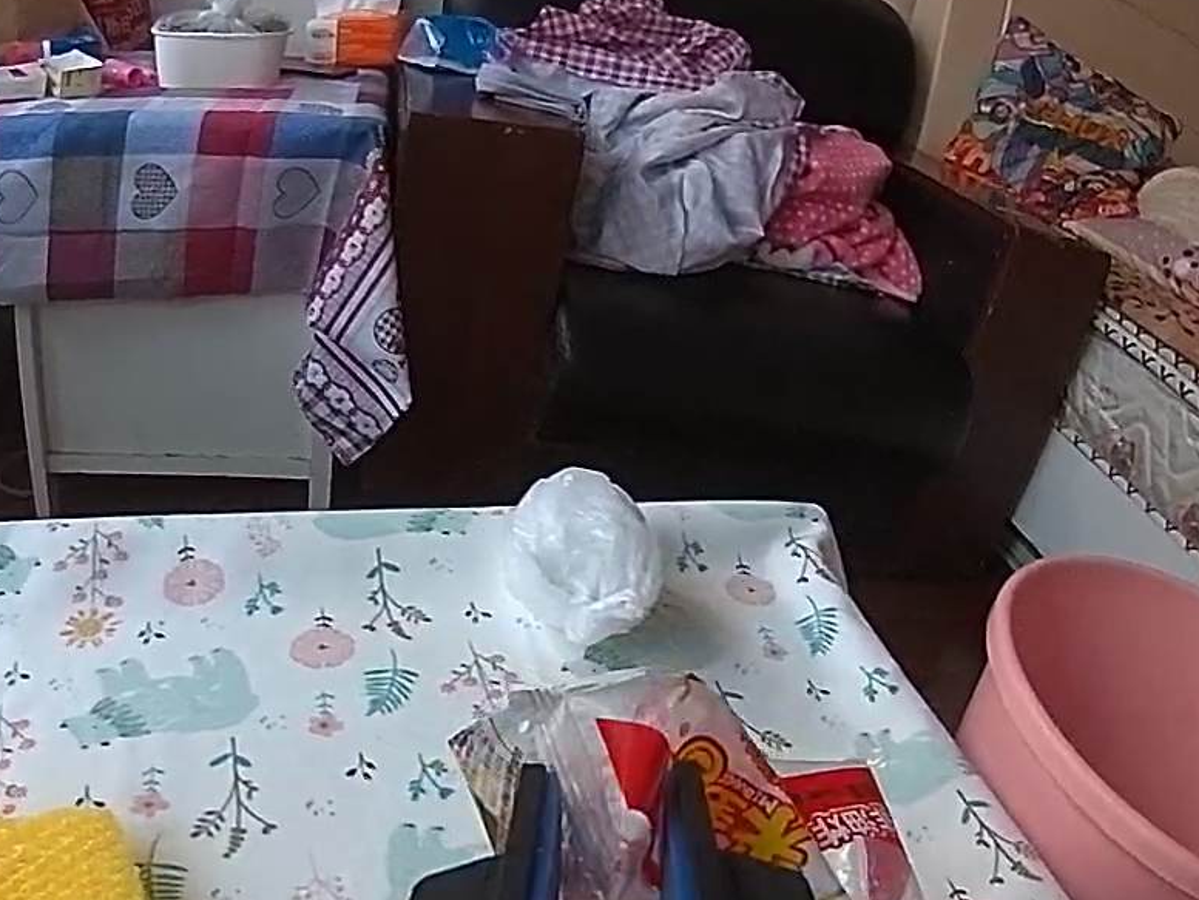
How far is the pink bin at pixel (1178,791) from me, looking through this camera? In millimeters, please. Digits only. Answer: 448
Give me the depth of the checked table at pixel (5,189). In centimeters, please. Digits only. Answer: 76.4
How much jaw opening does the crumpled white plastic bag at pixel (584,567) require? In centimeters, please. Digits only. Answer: 5.9
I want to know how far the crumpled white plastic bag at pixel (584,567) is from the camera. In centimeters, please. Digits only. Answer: 34.2
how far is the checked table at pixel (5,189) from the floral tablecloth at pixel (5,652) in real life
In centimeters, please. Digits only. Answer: 73.8
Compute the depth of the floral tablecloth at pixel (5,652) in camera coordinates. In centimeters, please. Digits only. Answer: 28.9
